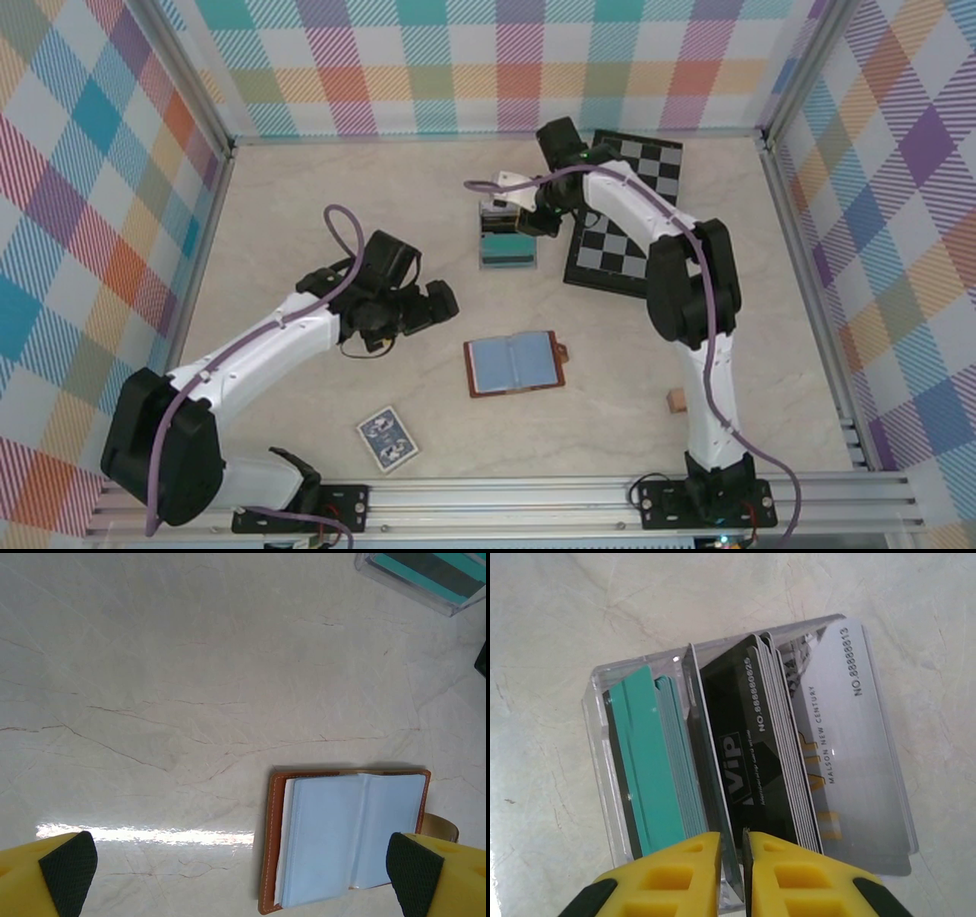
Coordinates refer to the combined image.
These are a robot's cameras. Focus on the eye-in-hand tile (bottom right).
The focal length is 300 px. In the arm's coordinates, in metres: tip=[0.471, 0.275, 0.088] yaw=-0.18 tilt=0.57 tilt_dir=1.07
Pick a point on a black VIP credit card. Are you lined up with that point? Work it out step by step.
Black VIP credit card: pixel (740, 750)
Where the gripper would land: (706, 811)
Offset right in the picture ≈ 0.007 m
Offset up in the picture ≈ 0.032 m
Picture right, in the arm's axes = (cos(yaw), sin(yaw)) = (cos(-0.18), sin(-0.18)) = (0.984, -0.179)
Picture up, in the arm's axes = (-sin(yaw), cos(yaw)) = (0.179, 0.984)
Move = offset right · picture right + offset up · picture up = 0.007 · (0.984, -0.179) + 0.032 · (0.179, 0.984) = (0.013, 0.030) m
Goal = tip + move = (0.471, 0.275) + (0.013, 0.030) = (0.484, 0.305) m
Length of the move = √(0.013² + 0.030²) = 0.033 m
Lined up (within 0.02 m)? 0.033 ≥ 0.02, so no
